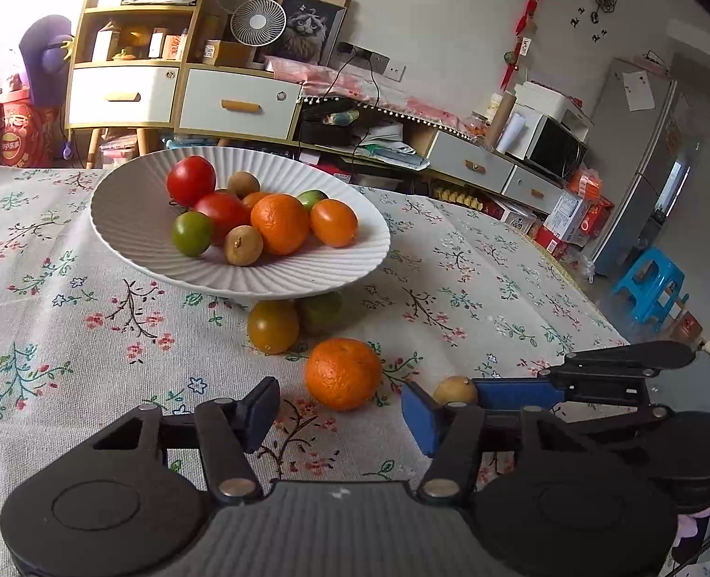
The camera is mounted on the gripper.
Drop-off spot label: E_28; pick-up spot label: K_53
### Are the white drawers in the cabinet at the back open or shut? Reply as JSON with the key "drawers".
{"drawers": "shut"}

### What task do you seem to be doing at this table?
I seem to be picking up small fruits from the table and putting them in the white dish.

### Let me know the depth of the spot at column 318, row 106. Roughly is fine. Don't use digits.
One hundred one centimetres.

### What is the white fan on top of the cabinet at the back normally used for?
Blowing air to cool people

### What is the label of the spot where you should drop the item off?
E_28

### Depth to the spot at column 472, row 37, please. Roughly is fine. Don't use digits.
One hundred twenty-two centimetres.

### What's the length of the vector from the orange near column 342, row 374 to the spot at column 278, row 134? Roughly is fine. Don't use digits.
One hundred six centimetres.

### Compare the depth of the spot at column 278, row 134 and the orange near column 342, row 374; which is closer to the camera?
The orange near column 342, row 374.

